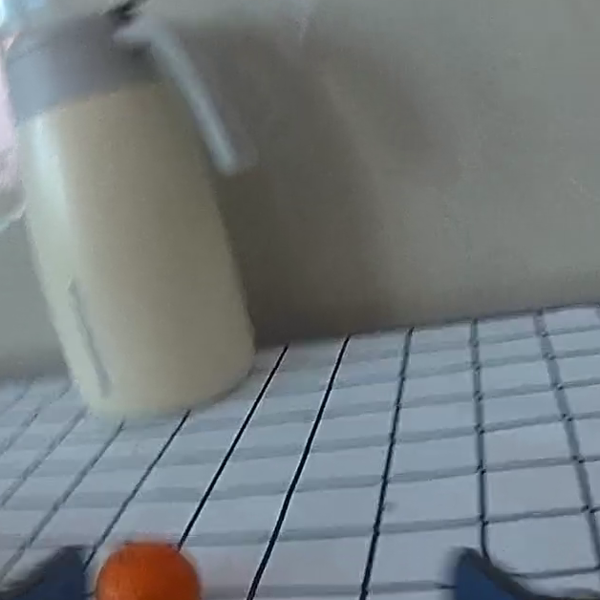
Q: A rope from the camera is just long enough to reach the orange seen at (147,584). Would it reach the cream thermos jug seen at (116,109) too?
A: No
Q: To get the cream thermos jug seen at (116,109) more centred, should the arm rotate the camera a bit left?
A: Yes
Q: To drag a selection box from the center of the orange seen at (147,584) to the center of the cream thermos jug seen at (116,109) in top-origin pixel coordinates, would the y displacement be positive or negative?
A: Negative
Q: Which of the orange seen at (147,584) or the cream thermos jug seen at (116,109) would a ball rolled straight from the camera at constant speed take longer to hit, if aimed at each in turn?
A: The cream thermos jug
